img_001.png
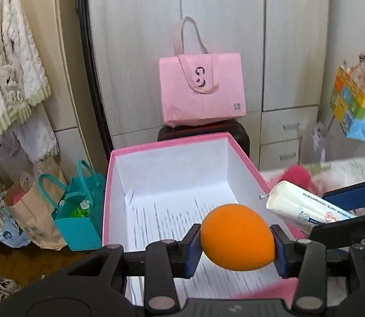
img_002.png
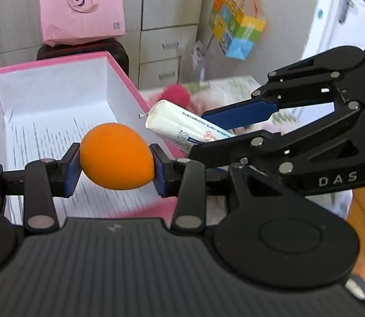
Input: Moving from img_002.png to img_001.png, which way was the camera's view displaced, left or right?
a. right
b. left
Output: b.
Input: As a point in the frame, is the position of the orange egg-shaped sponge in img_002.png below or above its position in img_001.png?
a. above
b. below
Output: a.
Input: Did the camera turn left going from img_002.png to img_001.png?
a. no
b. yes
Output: b.
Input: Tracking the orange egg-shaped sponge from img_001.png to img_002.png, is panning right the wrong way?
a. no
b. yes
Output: b.
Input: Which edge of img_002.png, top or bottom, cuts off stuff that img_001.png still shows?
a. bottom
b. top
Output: b.
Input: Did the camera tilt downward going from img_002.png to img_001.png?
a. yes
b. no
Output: b.
